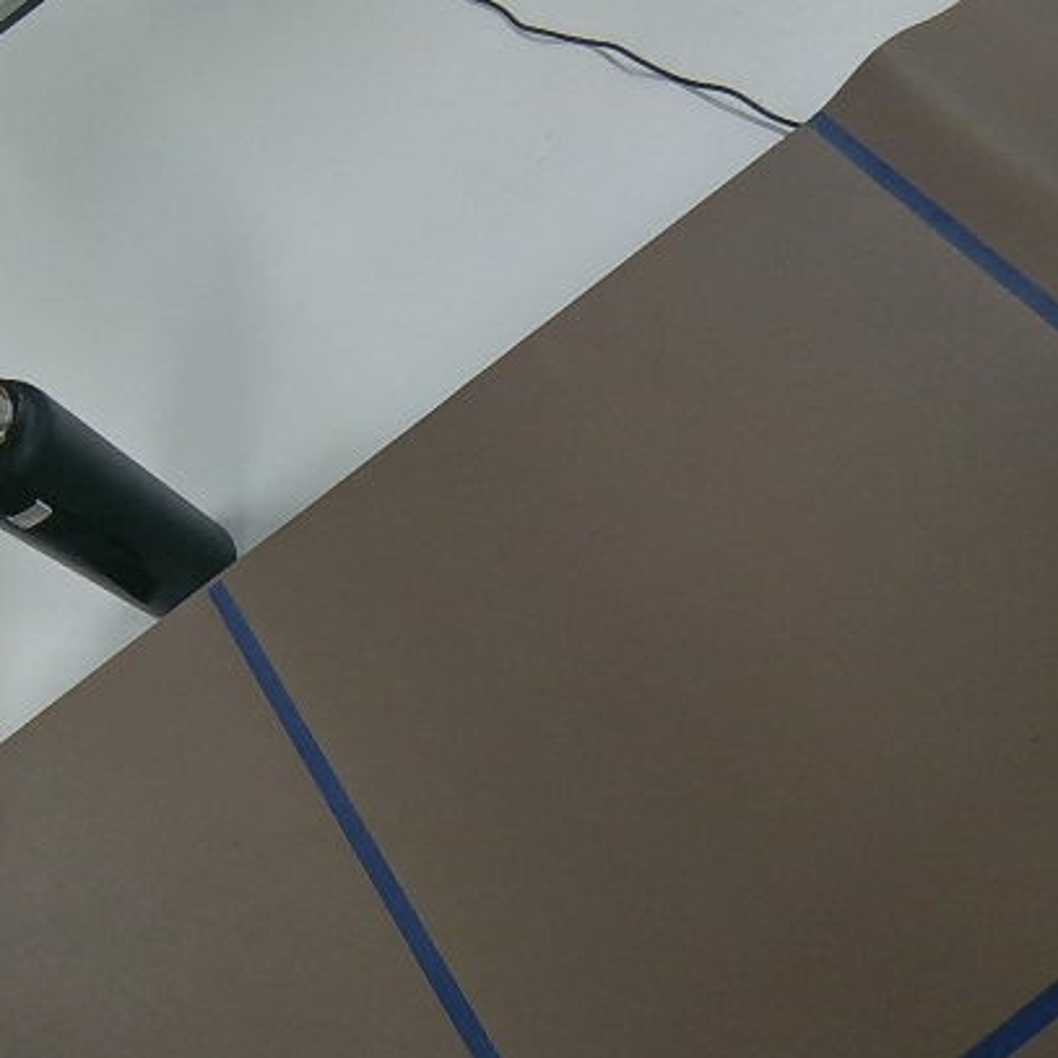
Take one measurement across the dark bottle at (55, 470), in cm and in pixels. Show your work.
Actual size ≈ 6.6 cm
Edges: (13, 534), (86, 426)
Size in the image = √((86 - 13)² + (534 - 426)²) = 130 px
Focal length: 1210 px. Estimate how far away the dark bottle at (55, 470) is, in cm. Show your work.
Distance from the camera = focal length · actual size / size in the image = 1210 · 6.6 / 130 = 61.4 cm
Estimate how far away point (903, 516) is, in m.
0.55
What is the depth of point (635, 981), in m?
0.50
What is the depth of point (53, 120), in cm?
97.8
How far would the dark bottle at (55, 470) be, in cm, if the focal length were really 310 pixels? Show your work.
Distance from the camera = focal length · actual size / size in the image = 310 · 6.6 / 130 = 15.7 cm
